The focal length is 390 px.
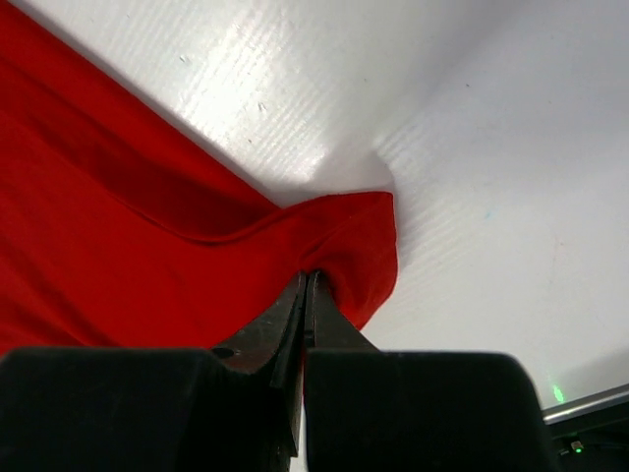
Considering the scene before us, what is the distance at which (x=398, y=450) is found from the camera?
2.9 cm

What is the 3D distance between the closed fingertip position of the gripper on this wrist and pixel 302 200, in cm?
5.8

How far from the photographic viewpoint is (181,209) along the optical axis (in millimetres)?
205

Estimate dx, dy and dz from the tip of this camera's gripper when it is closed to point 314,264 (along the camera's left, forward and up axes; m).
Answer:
(-0.002, 0.007, 0.006)

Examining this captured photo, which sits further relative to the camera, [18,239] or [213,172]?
[18,239]

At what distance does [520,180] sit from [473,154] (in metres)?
0.03

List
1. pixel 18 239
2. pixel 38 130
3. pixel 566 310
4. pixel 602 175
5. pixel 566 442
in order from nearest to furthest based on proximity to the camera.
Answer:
pixel 602 175, pixel 38 130, pixel 566 310, pixel 18 239, pixel 566 442

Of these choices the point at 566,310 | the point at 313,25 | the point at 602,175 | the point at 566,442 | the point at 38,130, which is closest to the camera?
the point at 313,25

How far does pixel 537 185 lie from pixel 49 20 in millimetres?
220

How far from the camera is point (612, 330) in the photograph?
0.732ft

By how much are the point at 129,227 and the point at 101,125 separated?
6.2 cm

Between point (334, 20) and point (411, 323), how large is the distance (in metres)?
0.17

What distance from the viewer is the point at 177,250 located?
228mm

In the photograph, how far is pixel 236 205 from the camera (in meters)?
0.20

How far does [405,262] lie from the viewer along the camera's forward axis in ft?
0.69

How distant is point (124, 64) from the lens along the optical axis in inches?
6.49

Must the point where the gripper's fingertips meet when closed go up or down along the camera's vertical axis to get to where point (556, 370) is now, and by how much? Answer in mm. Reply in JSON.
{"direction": "down", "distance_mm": 71}

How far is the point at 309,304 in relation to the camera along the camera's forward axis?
10.9 cm

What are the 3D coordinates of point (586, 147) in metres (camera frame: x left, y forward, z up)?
(-0.110, 0.160, 0.036)

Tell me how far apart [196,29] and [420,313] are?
189 millimetres

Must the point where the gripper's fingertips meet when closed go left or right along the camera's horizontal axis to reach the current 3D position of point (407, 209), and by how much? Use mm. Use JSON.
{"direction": "right", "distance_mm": 47}

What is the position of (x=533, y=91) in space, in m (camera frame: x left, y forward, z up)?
(-0.082, 0.149, 0.055)

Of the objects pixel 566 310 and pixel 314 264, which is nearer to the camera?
pixel 314 264

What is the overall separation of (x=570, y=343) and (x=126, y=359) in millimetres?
269

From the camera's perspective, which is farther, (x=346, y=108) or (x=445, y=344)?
(x=445, y=344)

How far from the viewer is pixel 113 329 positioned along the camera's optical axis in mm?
291

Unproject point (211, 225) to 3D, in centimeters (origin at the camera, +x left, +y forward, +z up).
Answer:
(6.0, 20.9, 0.5)
